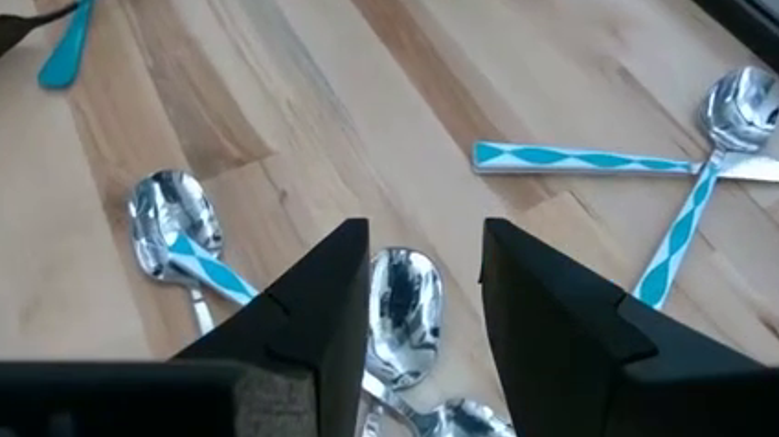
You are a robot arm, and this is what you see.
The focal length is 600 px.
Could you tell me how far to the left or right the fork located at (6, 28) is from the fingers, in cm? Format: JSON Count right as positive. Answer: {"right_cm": -20.8}
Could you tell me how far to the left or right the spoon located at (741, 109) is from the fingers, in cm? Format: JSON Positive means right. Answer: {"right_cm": 19.6}
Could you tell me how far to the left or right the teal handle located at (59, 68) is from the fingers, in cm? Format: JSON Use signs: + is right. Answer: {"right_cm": -18.0}
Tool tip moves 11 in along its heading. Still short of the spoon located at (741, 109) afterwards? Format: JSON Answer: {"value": false}
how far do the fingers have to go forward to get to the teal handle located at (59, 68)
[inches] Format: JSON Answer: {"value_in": 8.5}
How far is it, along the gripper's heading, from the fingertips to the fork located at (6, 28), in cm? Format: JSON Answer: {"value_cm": 22.1}
